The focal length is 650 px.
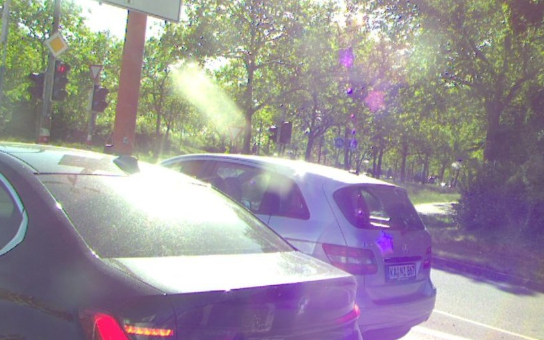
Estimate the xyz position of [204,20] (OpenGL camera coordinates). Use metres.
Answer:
(-3.43, 7.61, -35.25)

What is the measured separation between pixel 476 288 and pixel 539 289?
1.46 meters

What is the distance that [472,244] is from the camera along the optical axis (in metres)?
15.4

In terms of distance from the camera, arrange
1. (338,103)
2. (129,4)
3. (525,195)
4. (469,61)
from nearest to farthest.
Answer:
1. (129,4)
2. (525,195)
3. (469,61)
4. (338,103)

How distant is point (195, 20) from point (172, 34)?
3.22 m

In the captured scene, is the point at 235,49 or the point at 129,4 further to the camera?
the point at 235,49

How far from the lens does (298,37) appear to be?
3372 cm

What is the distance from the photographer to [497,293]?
10436 mm

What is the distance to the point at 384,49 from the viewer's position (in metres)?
29.9

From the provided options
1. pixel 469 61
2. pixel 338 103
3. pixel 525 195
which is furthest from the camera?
pixel 338 103

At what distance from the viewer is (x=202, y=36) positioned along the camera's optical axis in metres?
37.3

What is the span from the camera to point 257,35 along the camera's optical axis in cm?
3867

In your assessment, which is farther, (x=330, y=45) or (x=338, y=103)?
(x=330, y=45)

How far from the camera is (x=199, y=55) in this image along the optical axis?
34.3 metres

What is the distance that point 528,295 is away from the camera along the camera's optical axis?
1070cm

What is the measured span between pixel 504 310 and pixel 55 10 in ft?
123

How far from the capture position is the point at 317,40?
3351cm

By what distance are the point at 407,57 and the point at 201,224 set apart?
27.1 m

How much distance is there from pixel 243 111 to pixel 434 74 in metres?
11.5

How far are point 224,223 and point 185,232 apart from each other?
39 centimetres

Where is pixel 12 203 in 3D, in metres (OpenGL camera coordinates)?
(-1.09, -0.14, -2.94)

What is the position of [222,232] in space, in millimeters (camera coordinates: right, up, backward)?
(-228, -293, -3223)

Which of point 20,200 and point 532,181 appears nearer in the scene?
point 20,200
